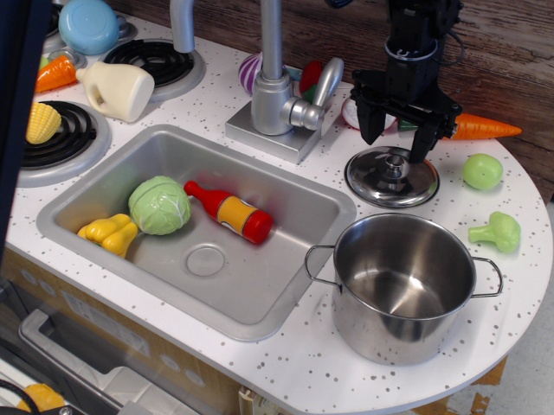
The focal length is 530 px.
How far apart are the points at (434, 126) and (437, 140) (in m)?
0.039
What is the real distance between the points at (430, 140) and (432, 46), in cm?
8.0
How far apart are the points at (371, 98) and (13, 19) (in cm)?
37.1
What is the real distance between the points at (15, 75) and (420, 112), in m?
0.371
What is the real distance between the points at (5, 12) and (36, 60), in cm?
1.6
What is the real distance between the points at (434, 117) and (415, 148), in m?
0.035
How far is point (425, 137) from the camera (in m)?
0.453
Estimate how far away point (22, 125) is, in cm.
15.8
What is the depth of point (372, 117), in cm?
48.6
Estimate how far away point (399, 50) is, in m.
0.413
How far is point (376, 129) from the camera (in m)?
0.507
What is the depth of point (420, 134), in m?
0.454
